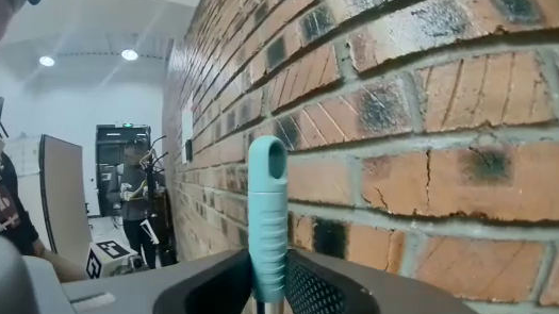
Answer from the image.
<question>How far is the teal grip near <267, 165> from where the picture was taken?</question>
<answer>9.5 cm</answer>
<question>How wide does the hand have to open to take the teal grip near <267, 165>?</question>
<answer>2.3 cm</answer>
